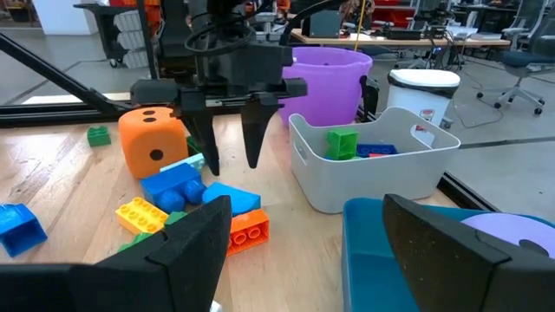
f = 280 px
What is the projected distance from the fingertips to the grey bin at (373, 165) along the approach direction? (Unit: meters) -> About 0.185 m.
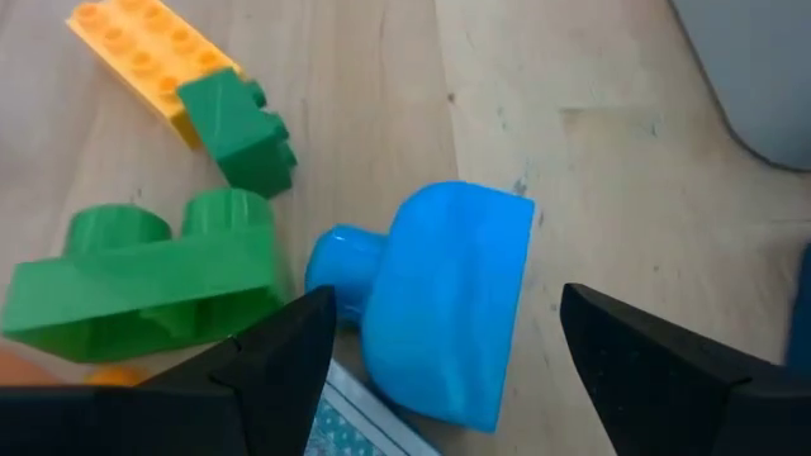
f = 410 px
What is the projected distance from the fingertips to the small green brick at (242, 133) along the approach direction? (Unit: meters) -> About 0.028 m.
